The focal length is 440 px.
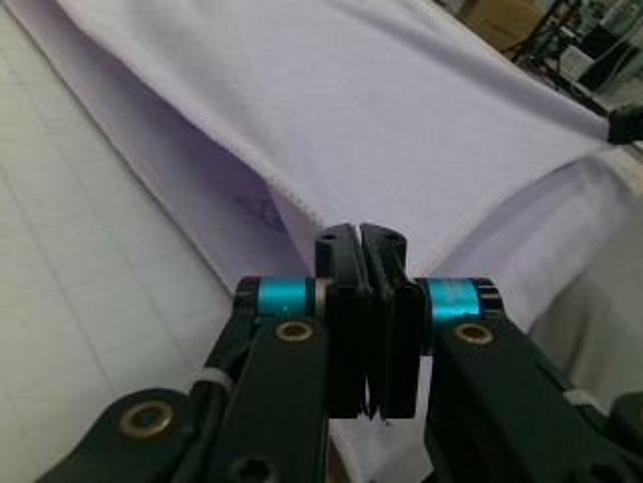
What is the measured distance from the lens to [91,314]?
0.121 m

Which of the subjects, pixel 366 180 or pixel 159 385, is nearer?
pixel 159 385

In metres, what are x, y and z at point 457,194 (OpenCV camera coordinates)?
(0.071, -0.025, 0.229)

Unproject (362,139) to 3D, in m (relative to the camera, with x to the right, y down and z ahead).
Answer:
(0.022, -0.054, 0.234)

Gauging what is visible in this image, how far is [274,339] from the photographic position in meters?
0.068

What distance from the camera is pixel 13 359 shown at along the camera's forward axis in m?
0.106

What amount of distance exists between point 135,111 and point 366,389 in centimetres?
15.3

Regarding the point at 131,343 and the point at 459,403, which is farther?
the point at 131,343

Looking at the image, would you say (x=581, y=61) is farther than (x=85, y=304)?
Yes

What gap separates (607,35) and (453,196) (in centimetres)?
340.9

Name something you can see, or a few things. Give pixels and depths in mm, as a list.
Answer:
- towel (340, 91): 261 mm

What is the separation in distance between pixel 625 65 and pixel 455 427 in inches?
141.67

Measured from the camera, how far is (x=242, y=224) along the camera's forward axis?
0.163 metres

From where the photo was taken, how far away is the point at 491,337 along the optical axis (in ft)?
0.233

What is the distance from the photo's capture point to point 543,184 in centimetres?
29.5

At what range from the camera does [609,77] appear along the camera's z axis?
9.380ft

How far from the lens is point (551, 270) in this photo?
0.235 meters

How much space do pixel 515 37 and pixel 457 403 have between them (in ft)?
9.782
